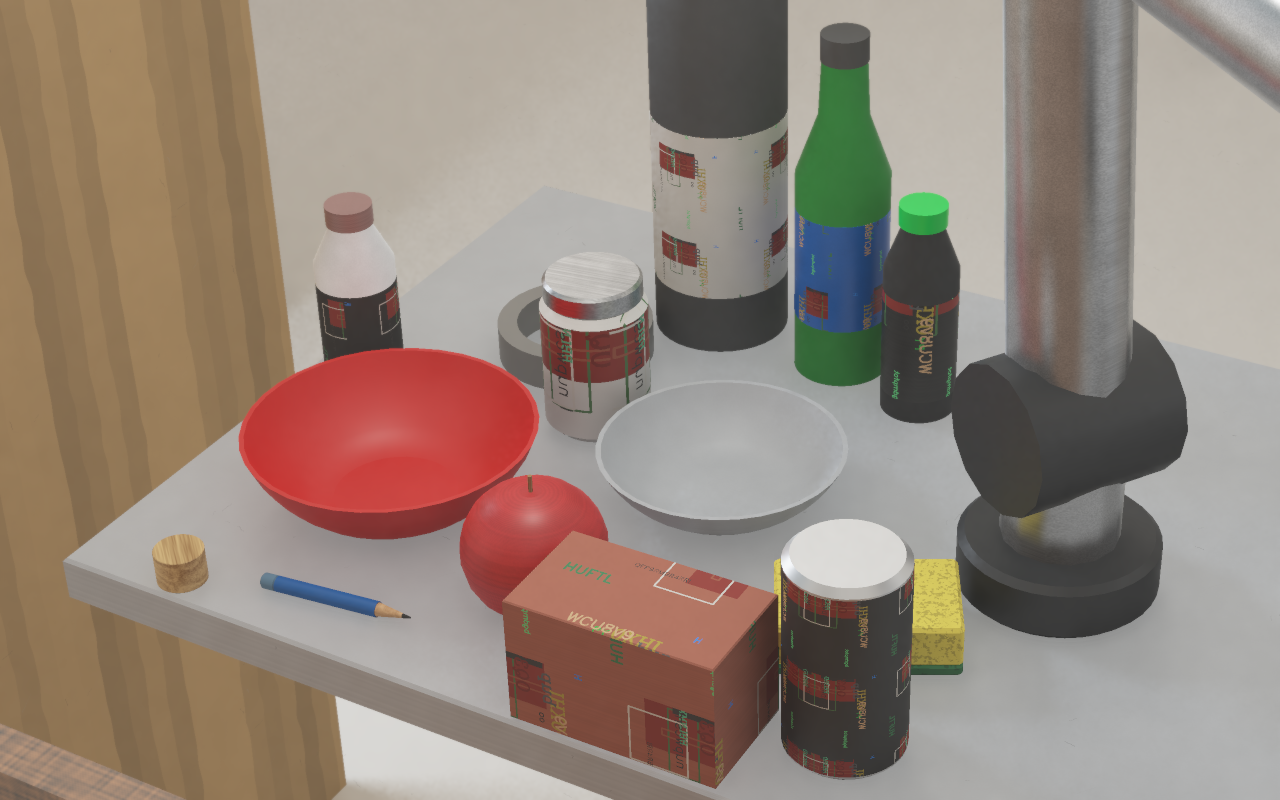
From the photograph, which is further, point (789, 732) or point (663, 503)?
point (663, 503)

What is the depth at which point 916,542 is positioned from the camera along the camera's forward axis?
1438 millimetres

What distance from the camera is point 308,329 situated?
3.045 meters

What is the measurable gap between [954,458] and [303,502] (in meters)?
0.397

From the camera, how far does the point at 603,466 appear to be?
1.450 m

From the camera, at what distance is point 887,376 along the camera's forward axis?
5.049 ft

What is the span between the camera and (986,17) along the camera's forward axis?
3.764 m

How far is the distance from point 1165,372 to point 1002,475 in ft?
0.335

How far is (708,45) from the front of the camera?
4.943 feet

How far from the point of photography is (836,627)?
3.970 feet

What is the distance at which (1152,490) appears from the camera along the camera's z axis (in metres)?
1.475

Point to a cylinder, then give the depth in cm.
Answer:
(180, 563), 140.8 cm

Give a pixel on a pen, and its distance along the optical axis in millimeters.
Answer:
(328,596), 1399 millimeters

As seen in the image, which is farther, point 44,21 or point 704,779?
point 44,21

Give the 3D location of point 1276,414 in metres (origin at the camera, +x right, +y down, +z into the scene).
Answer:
(0.395, 0.009, 1.540)

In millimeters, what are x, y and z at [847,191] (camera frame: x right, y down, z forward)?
(126, -127, 1508)

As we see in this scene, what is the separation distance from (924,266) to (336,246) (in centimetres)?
36.1

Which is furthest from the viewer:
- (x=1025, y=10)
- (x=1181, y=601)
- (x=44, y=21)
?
(x=44, y=21)

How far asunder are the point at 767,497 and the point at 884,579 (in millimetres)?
273
